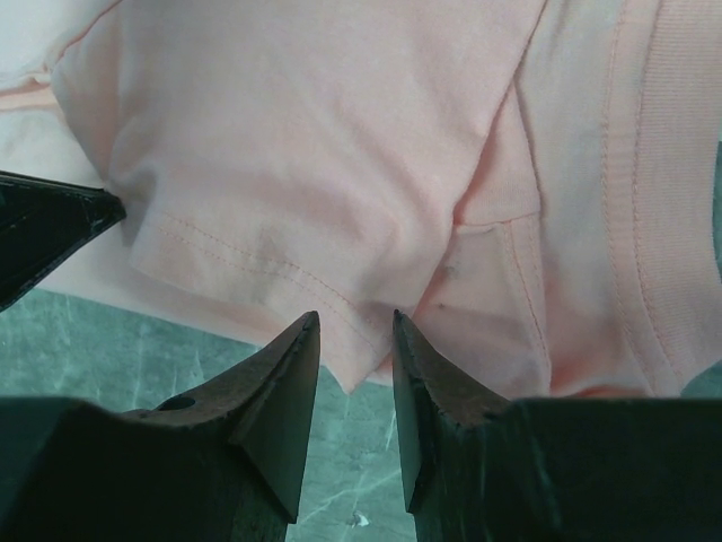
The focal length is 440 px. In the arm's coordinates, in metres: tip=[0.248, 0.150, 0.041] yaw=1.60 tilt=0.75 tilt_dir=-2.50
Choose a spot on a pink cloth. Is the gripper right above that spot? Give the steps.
Pink cloth: at (289, 147)
Spot straight below the gripper: (374, 309)
Error right in the picture ≈ -0.042 m
Error up in the picture ≈ 0.057 m
Picture right, in the arm's axes = (cos(yaw), sin(yaw)) = (cos(1.60), sin(1.60)) = (-0.029, 1.000)
Picture up, in the arm's axes = (-sin(yaw), cos(yaw)) = (-1.000, -0.029)
Move = error right × picture right + error up × picture up = -0.042 × (-0.029, 1.000) + 0.057 × (-1.000, -0.029) = (-0.056, -0.044) m
Goal = tip + move = (0.248, 0.150) + (-0.056, -0.044) = (0.192, 0.106) m
Distance to move = √((-0.056)² + (-0.044)²) = 0.071 m
Lined up (within 0.02 m)? 0.071 ≥ 0.02, so no
